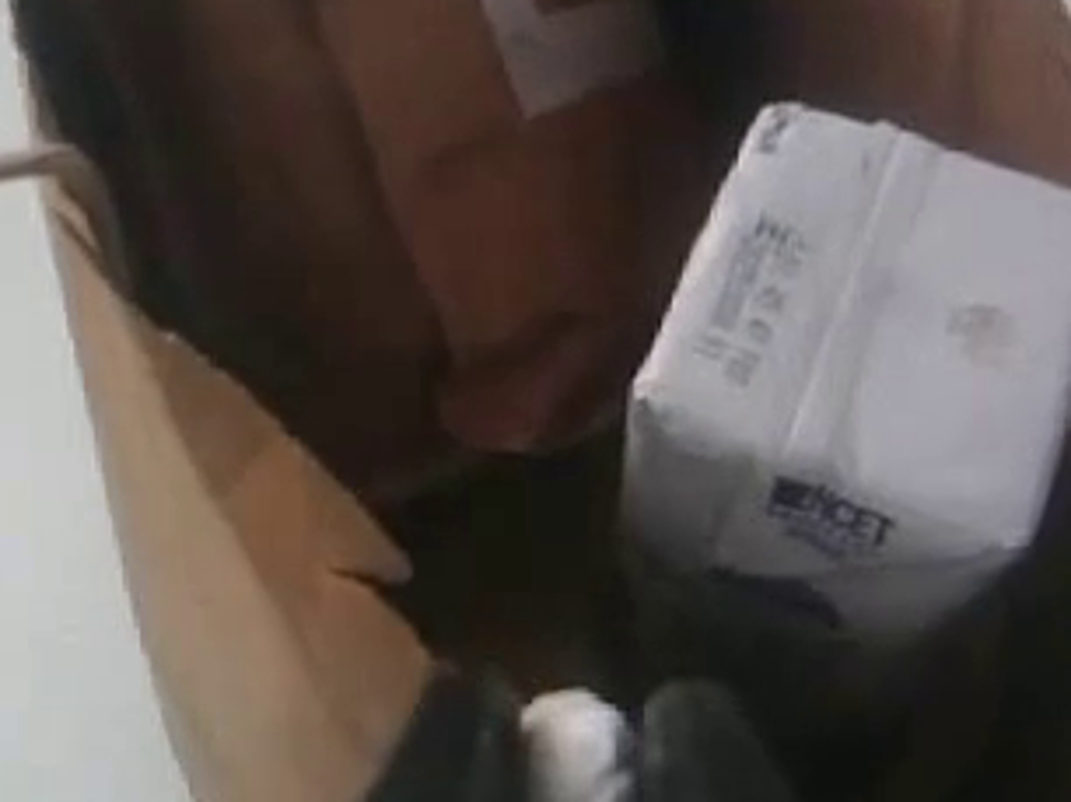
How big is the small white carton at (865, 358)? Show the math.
Physical size ≈ 5.7 cm
Endpoints: (786, 616), (931, 144)
Size in pixels = √((931 - 786)² + (616 - 144)²) = 494 px
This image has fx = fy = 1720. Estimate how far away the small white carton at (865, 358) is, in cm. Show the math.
Depth = focal length × physical size / size in pixels = 1720 × 5.7 / 494 = 19.8 cm
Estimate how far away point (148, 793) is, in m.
0.413
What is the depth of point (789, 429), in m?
0.180
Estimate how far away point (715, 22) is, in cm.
32.5
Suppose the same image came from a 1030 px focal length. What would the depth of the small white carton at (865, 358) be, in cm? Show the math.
Depth = focal length × physical size / size in pixels = 1030 × 5.7 / 494 = 11.9 cm
